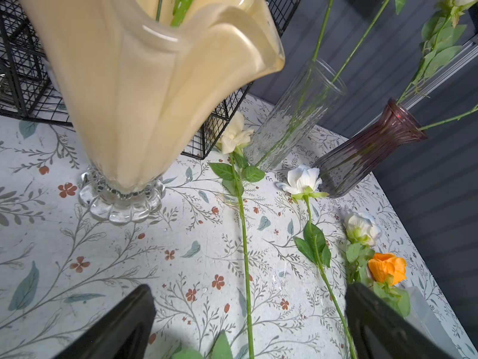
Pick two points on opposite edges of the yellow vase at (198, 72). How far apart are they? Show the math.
True size ≈ 13.4 cm
Edge pixels: (69, 113), (282, 47)
Size in the image = √((282 - 69)² + (113 - 47)²) = 223 px
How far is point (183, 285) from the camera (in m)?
0.23
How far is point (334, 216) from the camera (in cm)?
45.9
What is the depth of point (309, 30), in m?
0.49
